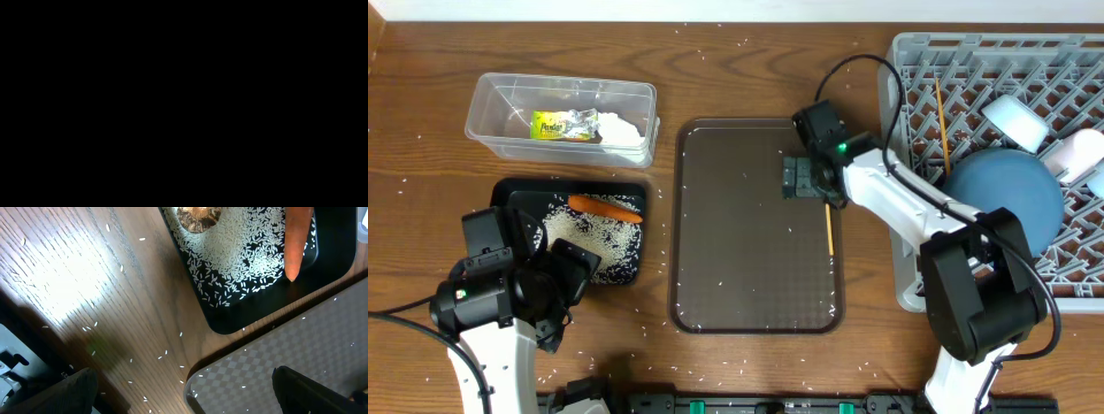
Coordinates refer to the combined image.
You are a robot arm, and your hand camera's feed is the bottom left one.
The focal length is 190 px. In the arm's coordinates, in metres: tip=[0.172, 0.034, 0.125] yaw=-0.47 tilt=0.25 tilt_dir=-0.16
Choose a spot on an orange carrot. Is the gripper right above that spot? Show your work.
Orange carrot: at (298, 241)
Spot straight below the gripper: (157, 297)
Offset right in the image ≈ 0.156 m
Offset up in the image ≈ 0.064 m
Image right, in the arm's axes = (cos(yaw), sin(yaw)) = (cos(-0.47), sin(-0.47)) = (0.892, -0.453)
Image up, in the arm's axes = (-sin(yaw), cos(yaw)) = (0.453, 0.892)
Move = offset right × image right + offset up × image up = 0.156 × (0.892, -0.453) + 0.064 × (0.453, 0.892) = (0.168, -0.014) m
New position = tip + move = (0.172, 0.034) + (0.168, -0.014) = (0.340, 0.020) m
Distance to move = √(0.168² + (-0.014)²) = 0.169 m
Lined up (within 0.02 m)? 0.169 ≥ 0.02, so no
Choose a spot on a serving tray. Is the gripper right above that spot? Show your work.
Serving tray: at (287, 351)
Spot straight below the gripper: (157, 297)
Offset right in the image ≈ 0.200 m
Offset up in the image ≈ -0.099 m
Image right, in the arm's axes = (cos(yaw), sin(yaw)) = (cos(-0.47), sin(-0.47)) = (0.892, -0.453)
Image up, in the arm's axes = (-sin(yaw), cos(yaw)) = (0.453, 0.892)
Move = offset right × image right + offset up × image up = 0.200 × (0.892, -0.453) + (-0.099) × (0.453, 0.892) = (0.134, -0.179) m
New position = tip + move = (0.172, 0.034) + (0.134, -0.179) = (0.306, -0.145) m
Distance to move = √(0.134² + (-0.179)²) = 0.224 m
Lined up (within 0.02 m)? 0.224 ≥ 0.02, so no
